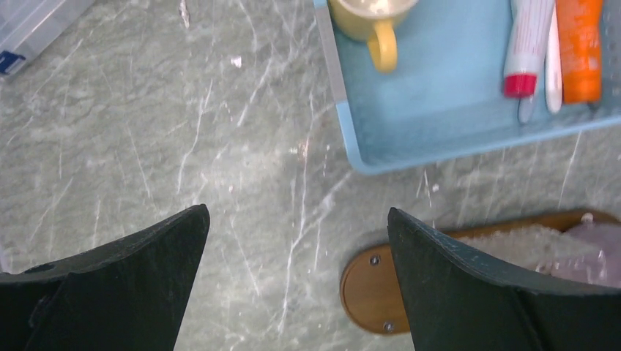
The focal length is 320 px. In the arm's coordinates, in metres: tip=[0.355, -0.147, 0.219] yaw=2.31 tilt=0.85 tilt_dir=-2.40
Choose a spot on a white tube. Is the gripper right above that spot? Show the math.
White tube: at (526, 47)
Spot straight below the gripper: (304, 185)
Error right in the image ≈ 0.215 m
Error up in the image ≈ 0.141 m
Image right, in the arm's axes = (cos(yaw), sin(yaw)) = (cos(2.31), sin(2.31)) = (-0.674, 0.739)
Image up, in the arm's axes = (-sin(yaw), cos(yaw)) = (-0.739, -0.674)
Move = error right * image right + error up * image up = 0.215 * (-0.674, 0.739) + 0.141 * (-0.739, -0.674) = (-0.249, 0.064) m
Target = tip + move = (0.355, -0.147) + (-0.249, 0.064) = (0.106, -0.083) m
Distance to move = sqrt((-0.249)^2 + 0.064^2) = 0.257 m
Lined up (within 0.02 m)? 0.257 >= 0.02, so no
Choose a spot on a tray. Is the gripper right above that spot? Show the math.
Tray: at (428, 113)
Spot straight below the gripper: (304, 185)
Error right in the image ≈ 0.133 m
Error up in the image ≈ 0.080 m
Image right, in the arm's axes = (cos(yaw), sin(yaw)) = (cos(2.31), sin(2.31)) = (-0.674, 0.739)
Image up, in the arm's axes = (-sin(yaw), cos(yaw)) = (-0.739, -0.674)
Move = error right * image right + error up * image up = 0.133 * (-0.674, 0.739) + 0.080 * (-0.739, -0.674) = (-0.149, 0.044) m
Target = tip + move = (0.355, -0.147) + (-0.149, 0.044) = (0.206, -0.103) m
Distance to move = sqrt((-0.149)^2 + 0.044^2) = 0.155 m
Lined up (within 0.02 m)? 0.155 >= 0.02, so no
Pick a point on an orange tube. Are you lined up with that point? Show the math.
Orange tube: at (585, 31)
Spot straight below the gripper: (304, 185)
Error right in the image ≈ 0.270 m
Error up in the image ≈ 0.157 m
Image right, in the arm's axes = (cos(yaw), sin(yaw)) = (cos(2.31), sin(2.31)) = (-0.674, 0.739)
Image up, in the arm's axes = (-sin(yaw), cos(yaw)) = (-0.739, -0.674)
Move = error right * image right + error up * image up = 0.270 * (-0.674, 0.739) + 0.157 * (-0.739, -0.674) = (-0.298, 0.094) m
Target = tip + move = (0.355, -0.147) + (-0.298, 0.094) = (0.057, -0.053) m
Distance to move = sqrt((-0.298)^2 + 0.094^2) = 0.312 m
Lined up (within 0.02 m)? 0.312 >= 0.02, so no
